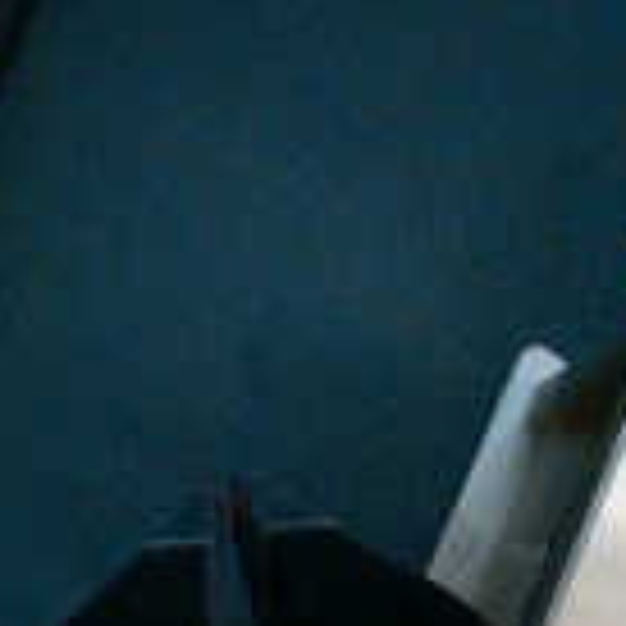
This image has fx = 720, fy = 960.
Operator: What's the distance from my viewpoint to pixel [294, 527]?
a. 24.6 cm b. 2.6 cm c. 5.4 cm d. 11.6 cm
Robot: d. 11.6 cm
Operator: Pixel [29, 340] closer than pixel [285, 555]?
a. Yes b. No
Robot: b. No
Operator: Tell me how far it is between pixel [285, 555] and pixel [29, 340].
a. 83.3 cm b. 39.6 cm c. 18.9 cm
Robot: c. 18.9 cm
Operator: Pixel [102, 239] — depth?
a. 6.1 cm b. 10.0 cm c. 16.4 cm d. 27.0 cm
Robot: d. 27.0 cm
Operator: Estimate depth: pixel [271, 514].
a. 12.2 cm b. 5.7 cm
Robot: a. 12.2 cm
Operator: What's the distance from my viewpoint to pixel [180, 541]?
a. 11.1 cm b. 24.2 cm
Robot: a. 11.1 cm
